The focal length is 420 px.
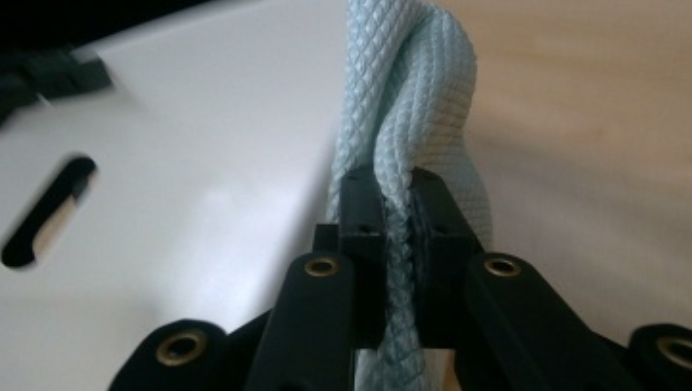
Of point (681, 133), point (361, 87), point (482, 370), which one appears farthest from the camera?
point (681, 133)

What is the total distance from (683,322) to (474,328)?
0.16 metres

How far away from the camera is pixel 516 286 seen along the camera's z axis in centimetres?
6.5

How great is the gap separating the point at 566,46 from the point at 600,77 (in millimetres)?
37

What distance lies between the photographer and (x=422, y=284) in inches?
3.05

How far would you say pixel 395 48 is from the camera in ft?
0.36

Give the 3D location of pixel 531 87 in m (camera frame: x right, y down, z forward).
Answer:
(0.120, -0.070, 0.267)

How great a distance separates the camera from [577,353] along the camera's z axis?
0.05m

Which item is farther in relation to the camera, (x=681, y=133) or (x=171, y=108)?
(x=171, y=108)

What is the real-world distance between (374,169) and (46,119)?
0.27 meters

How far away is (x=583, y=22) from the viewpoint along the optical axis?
275mm

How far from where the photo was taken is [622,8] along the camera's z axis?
10.49 inches

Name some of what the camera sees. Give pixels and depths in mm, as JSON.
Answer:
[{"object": "pale blue waffle-weave cloth", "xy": [415, 89], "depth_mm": 110}]

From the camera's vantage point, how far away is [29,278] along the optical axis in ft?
0.90

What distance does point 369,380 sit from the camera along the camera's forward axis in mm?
80

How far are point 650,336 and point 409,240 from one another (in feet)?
0.14

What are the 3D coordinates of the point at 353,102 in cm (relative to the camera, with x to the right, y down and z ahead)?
(0.2, -2.4, 10.6)

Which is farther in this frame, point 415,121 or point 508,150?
point 508,150
